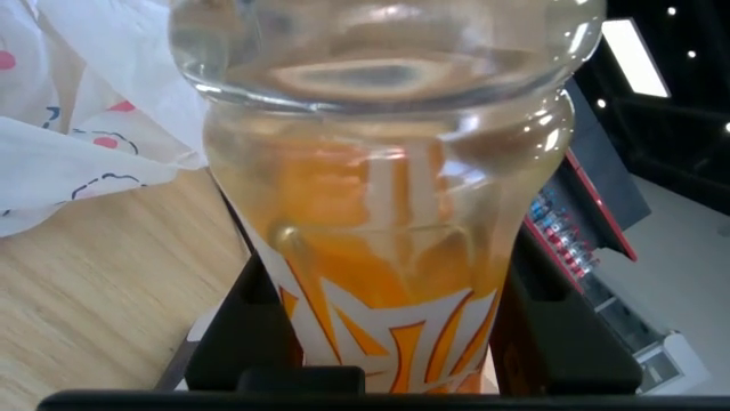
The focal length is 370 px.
Which is the closer of the two, the surface at (654, 320) or the surface at (21, 136)? The surface at (21, 136).
Given the surface at (86, 29) and the surface at (235, 266), return the one farther from the camera. The surface at (235, 266).
Depth of the surface at (647, 305) from the viewer? 2619 mm.
